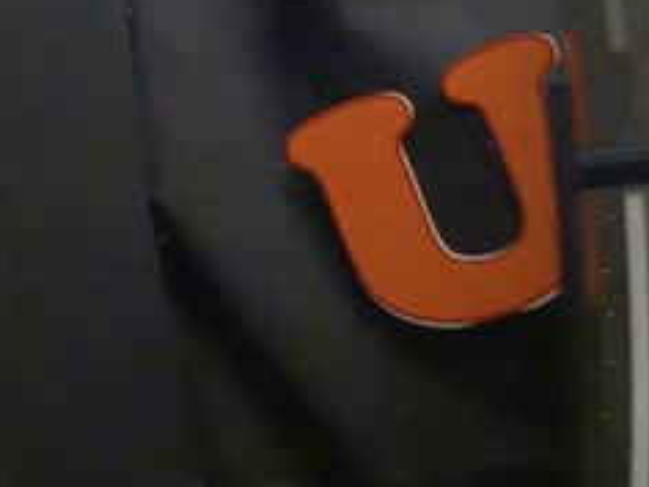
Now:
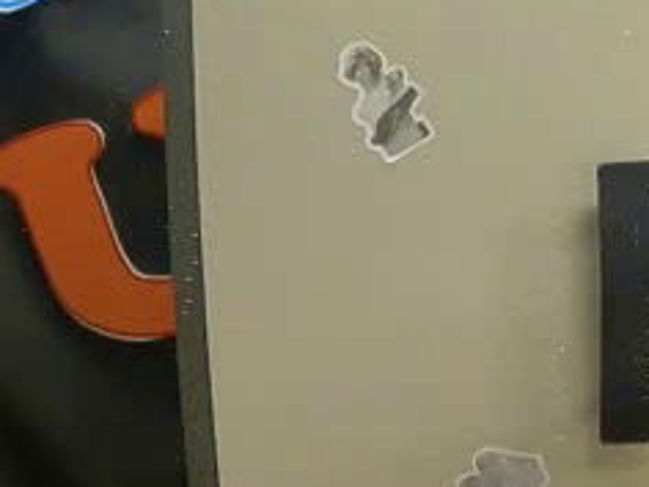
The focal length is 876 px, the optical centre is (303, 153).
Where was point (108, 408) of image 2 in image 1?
[418, 403]
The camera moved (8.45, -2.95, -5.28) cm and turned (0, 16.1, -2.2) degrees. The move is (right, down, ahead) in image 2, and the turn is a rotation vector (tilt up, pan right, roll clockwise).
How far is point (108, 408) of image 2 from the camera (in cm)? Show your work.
Match in image 1: (418, 403)
Lens distortion: too large to triangulate
Estimated depth ≈ 99.3 cm
